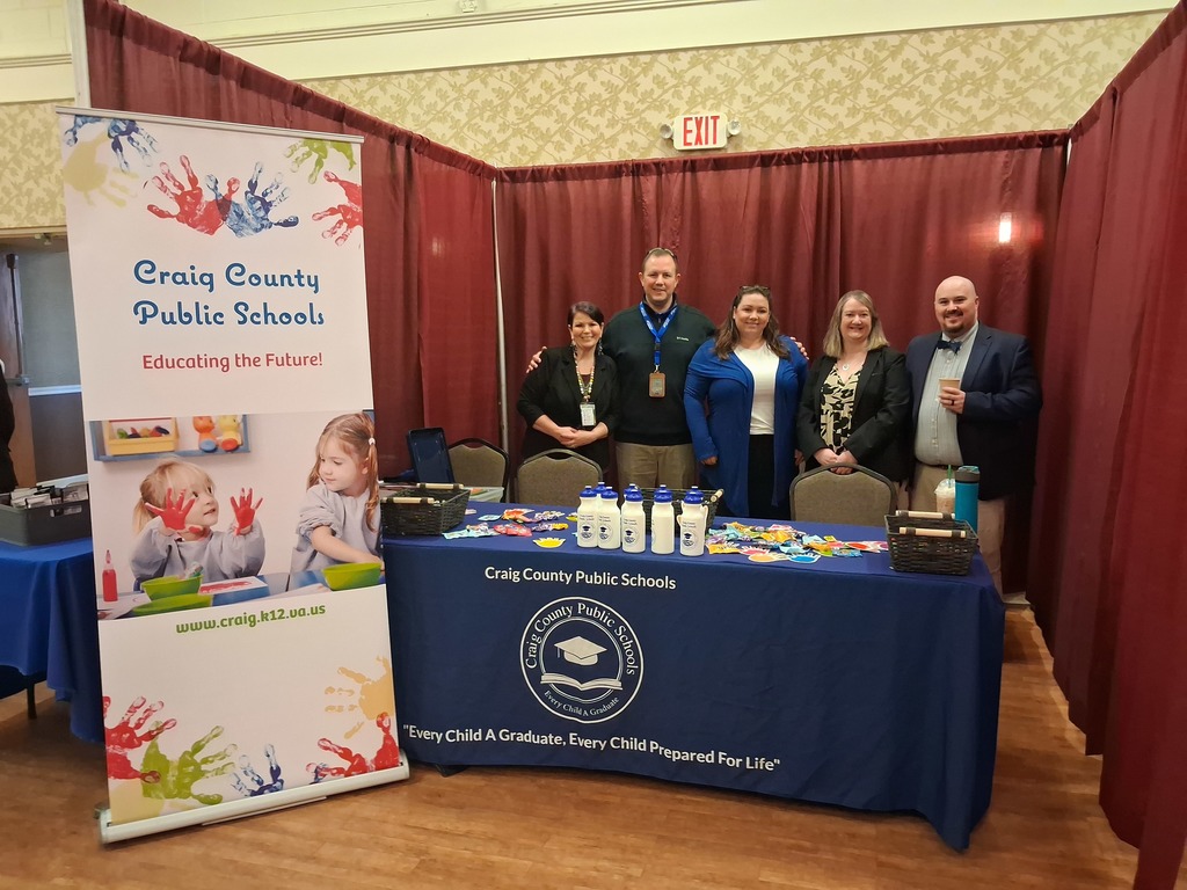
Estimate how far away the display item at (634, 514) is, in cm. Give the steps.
Edge pixels: (633, 484), (633, 553)
Actual size ≈ 22.8 cm
Size in the image = 553 − 484 = 69 px
Focal length ≈ 920 px
Distance = focal length × actual size ÷ size in the image = 920 × 22.8 ÷ 69 = 304.0 cm
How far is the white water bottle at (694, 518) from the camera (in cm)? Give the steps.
Edge pixels: (692, 488), (692, 557)
Actual size ≈ 21.9 cm
Size in the image = 557 − 488 = 69 px
Distance = focal length × actual size ÷ size in the image = 920 × 21.9 ÷ 69 = 292.0 cm
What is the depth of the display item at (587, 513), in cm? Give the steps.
Edge pixels: (586, 486), (586, 548)
Actual size ≈ 20.5 cm
Size in the image = 548 − 486 = 62 px
Distance = focal length × actual size ÷ size in the image = 920 × 20.5 ÷ 62 = 304.2 cm
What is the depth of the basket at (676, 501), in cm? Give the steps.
Edge pixels: (641, 505), (722, 506)
Actual size ≈ 28.9 cm
Size in the image = √((722 − 641)² + (506 − 505)²) = 81 px
Distance = focal length × actual size ÷ size in the image = 920 × 28.9 ÷ 81 = 328.2 cm
